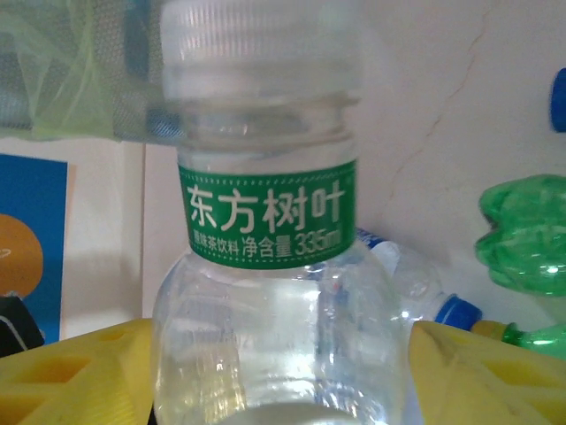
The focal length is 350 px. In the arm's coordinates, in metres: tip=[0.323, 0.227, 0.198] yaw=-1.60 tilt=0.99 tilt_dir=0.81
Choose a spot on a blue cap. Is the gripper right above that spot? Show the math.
Blue cap: pixel (461, 314)
Spot straight below the gripper: (507, 292)
Gap right in the picture: about -0.014 m
Gap up in the picture: about -0.011 m
Picture right, in the arm's axes = (cos(yaw), sin(yaw)) = (cos(-1.60), sin(-1.60)) = (-0.029, -1.000)
Picture up, in the arm's axes = (-sin(yaw), cos(yaw)) = (1.000, -0.029)
Move = gap right * picture right + gap up * picture up = -0.014 * (-0.029, -1.000) + (-0.011) * (1.000, -0.029) = (-0.011, 0.014) m
Goal = tip + move = (0.323, 0.227) + (-0.011, 0.014) = (0.312, 0.241) m
Distance to move = sqrt((-0.011)^2 + 0.014^2) = 0.018 m
Lined up (within 0.02 m)? 0.018 < 0.02, so yes
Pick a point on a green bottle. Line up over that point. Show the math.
Green bottle: pixel (523, 248)
Spot straight below the gripper: (507, 292)
Gap right in the picture: about 0.024 m
Gap up in the picture: about 0.026 m
Picture right, in the arm's axes = (cos(yaw), sin(yaw)) = (cos(-1.60), sin(-1.60)) = (-0.029, -1.000)
Picture up, in the arm's axes = (-sin(yaw), cos(yaw)) = (1.000, -0.029)
Move = gap right * picture right + gap up * picture up = 0.024 * (-0.029, -1.000) + 0.026 * (1.000, -0.029) = (0.025, -0.025) m
Goal = tip + move = (0.323, 0.227) + (0.025, -0.025) = (0.348, 0.202) m
Distance to move = sqrt(0.025^2 + (-0.025)^2) = 0.035 m
Lined up before the move (within 0.02 m)? 0.035 >= 0.02, so no
